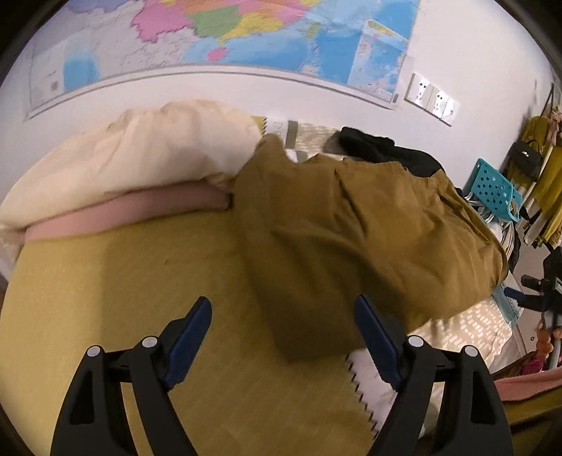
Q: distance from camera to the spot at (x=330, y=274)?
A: 15.0 centimeters
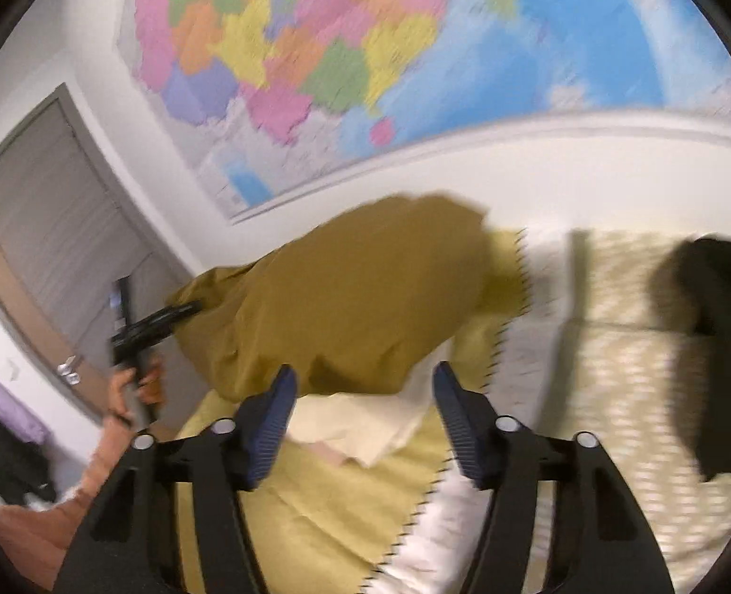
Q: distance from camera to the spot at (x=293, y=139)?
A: 31.7 centimeters
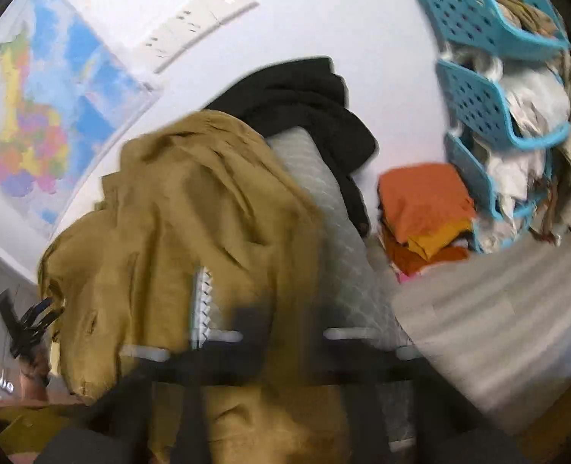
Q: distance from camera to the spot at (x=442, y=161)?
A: 57.9 centimeters
